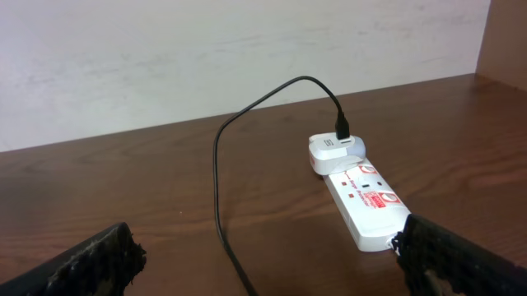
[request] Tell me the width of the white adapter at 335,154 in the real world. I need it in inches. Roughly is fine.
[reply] Roughly 3 inches
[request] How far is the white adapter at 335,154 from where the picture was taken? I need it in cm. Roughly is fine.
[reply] Roughly 33 centimetres
